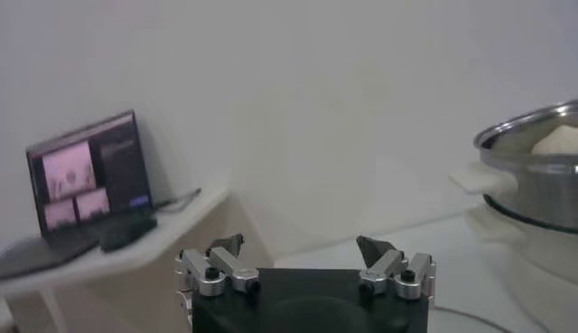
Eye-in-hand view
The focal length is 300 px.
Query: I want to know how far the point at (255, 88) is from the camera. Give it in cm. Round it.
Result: From where the picture was taken, the point at (255, 88) is about 69 cm away.
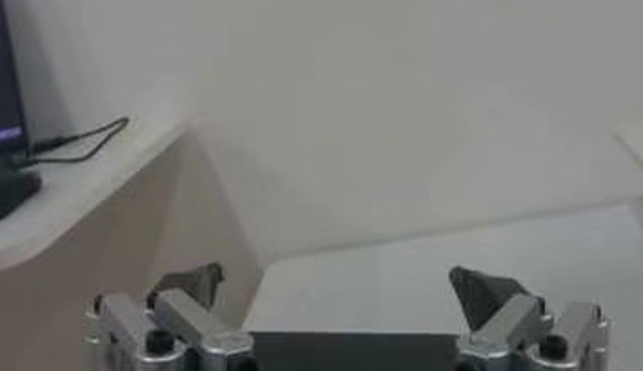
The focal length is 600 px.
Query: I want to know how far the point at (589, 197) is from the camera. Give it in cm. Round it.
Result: From where the picture was taken, the point at (589, 197) is about 70 cm away.
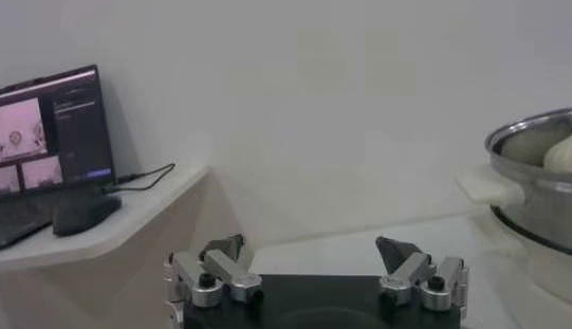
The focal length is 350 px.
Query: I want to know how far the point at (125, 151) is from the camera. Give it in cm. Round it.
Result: From where the picture was taken, the point at (125, 151) is about 79 cm away.
